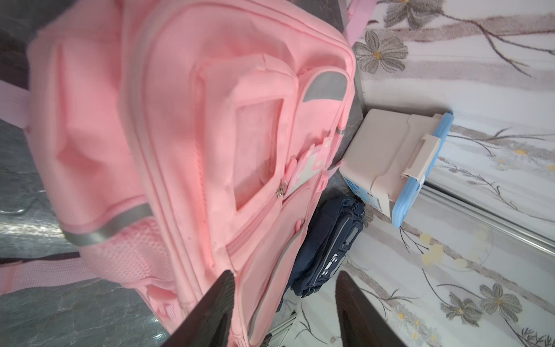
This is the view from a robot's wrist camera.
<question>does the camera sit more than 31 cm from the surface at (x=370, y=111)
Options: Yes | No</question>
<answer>Yes</answer>
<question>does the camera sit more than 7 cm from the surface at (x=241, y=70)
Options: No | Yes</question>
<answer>Yes</answer>
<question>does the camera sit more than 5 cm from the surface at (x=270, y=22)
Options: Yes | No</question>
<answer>Yes</answer>
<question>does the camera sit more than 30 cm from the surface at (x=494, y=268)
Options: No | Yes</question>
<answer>Yes</answer>
